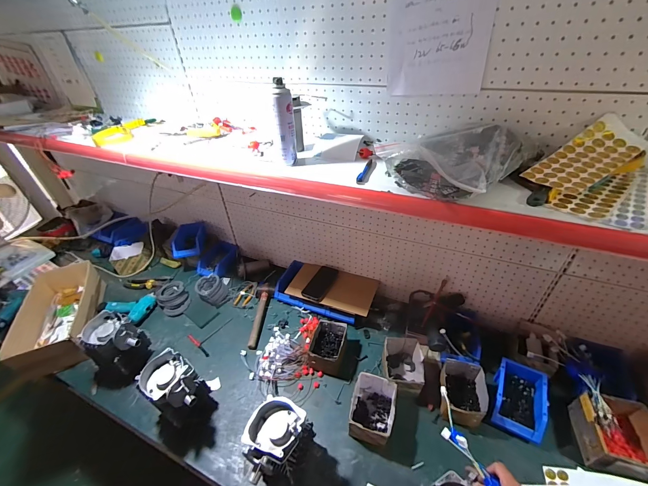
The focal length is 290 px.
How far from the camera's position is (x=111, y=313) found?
0.933 metres

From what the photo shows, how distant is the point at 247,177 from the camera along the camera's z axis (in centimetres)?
72.8

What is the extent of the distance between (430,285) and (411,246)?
0.182 meters

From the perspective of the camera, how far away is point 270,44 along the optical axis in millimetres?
790

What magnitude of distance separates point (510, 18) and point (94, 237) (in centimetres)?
179.6

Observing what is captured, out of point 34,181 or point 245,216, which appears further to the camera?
point 34,181

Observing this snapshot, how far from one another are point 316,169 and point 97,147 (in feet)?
2.355

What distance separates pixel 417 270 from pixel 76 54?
153.3cm

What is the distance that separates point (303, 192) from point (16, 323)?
109.8 centimetres

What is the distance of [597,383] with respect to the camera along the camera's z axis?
0.759 meters

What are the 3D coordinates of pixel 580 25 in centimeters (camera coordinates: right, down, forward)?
(47.1, -39.9, 53.3)

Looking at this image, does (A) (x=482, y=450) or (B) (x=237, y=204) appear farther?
(B) (x=237, y=204)

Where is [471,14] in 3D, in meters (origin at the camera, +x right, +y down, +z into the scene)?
(0.298, -0.462, 0.586)

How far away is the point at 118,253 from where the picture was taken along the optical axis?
53.03 inches

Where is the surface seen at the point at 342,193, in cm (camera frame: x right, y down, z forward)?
(3.9, -10.7, 62.8)

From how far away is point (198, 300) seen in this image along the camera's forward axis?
4.004 ft

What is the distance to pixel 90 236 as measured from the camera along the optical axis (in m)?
1.490

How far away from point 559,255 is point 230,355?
105.9cm

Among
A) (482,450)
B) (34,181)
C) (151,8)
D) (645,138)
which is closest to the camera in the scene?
(645,138)

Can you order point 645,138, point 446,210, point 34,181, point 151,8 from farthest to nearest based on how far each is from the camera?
point 34,181
point 151,8
point 645,138
point 446,210

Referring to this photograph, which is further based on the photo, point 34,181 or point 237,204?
point 34,181

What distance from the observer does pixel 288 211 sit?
1.123m

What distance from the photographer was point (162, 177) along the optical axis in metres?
1.192
